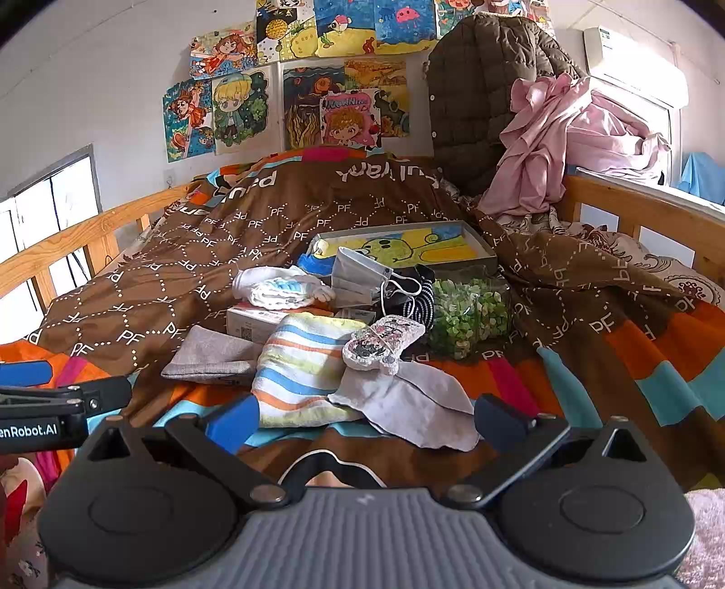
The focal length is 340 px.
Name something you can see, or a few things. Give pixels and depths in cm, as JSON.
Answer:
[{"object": "striped towel", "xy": [304, 367], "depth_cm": 32.7}]

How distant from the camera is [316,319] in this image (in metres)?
0.375

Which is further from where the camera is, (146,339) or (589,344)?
(146,339)

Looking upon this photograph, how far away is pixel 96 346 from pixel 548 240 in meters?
0.687

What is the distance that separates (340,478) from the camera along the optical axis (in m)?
0.239

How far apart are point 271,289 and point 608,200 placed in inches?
24.81

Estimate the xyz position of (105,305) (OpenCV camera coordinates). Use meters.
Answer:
(-0.393, -0.012, 0.392)

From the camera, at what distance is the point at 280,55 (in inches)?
42.12

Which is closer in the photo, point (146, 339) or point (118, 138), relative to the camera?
point (146, 339)

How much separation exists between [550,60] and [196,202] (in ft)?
4.295

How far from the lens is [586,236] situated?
474mm

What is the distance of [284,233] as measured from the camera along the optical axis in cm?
78.3

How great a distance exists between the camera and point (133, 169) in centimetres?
122.2

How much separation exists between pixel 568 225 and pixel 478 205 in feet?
0.873

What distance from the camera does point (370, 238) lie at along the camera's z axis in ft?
2.578

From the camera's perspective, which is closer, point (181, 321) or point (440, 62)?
point (181, 321)

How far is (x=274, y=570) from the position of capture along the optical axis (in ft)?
0.121

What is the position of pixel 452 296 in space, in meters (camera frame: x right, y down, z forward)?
(0.107, -0.021, 0.413)
